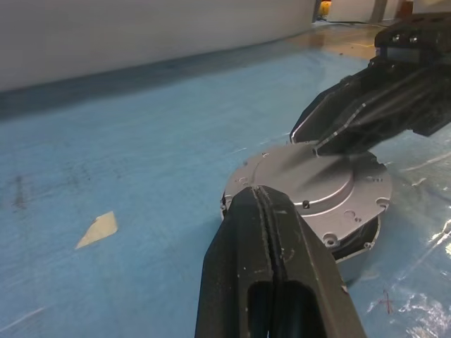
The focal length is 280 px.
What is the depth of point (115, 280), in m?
0.167
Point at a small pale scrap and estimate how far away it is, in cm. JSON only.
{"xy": [103, 225], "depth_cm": 20.6}
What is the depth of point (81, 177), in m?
0.260
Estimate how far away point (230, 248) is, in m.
0.070
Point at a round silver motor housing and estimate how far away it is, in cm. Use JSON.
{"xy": [339, 193], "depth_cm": 13.8}
